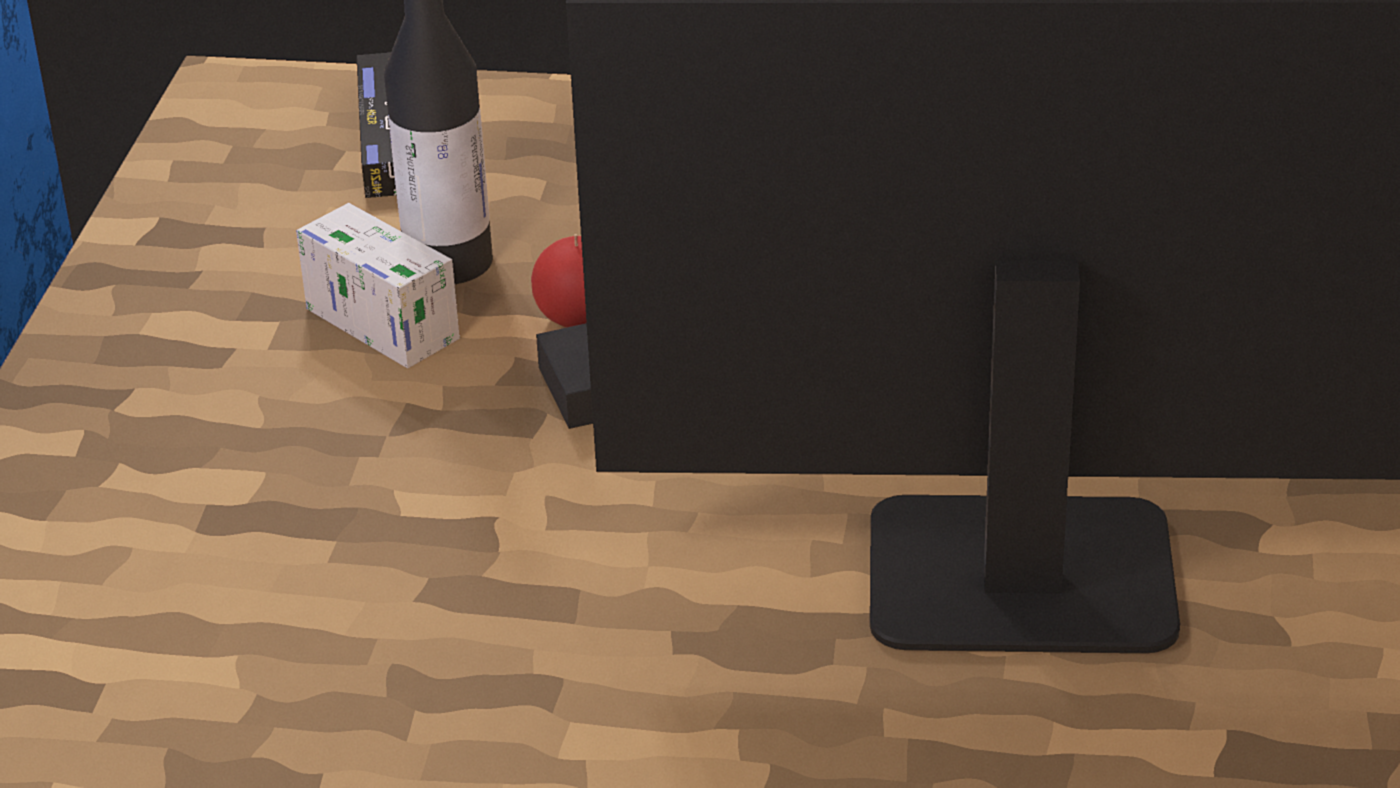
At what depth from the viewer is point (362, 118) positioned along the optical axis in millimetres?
2570

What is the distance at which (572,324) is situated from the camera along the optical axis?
7.634 ft

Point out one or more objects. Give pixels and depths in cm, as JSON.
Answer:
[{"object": "monitor", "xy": [994, 273], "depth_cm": 191.9}]

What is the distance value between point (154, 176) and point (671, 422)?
763 mm

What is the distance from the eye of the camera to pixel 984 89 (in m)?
1.836

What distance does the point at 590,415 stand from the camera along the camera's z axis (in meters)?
2.239

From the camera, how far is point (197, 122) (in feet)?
8.669

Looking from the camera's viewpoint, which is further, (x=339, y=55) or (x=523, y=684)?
(x=339, y=55)

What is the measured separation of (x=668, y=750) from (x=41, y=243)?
115.9 centimetres

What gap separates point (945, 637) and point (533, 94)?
0.861 meters

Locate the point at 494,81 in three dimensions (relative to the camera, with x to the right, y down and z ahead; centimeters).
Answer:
(-19.4, -29.5, 268.8)

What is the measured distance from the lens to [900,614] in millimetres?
2033

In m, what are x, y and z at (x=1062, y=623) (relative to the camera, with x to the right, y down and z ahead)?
(0.257, 0.163, 2.020)

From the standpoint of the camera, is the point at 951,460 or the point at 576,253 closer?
the point at 951,460

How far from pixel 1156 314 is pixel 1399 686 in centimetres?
31.3

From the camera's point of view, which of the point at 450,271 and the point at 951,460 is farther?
the point at 450,271

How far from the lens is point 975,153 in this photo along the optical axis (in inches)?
73.40

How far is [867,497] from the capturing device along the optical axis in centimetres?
215.9
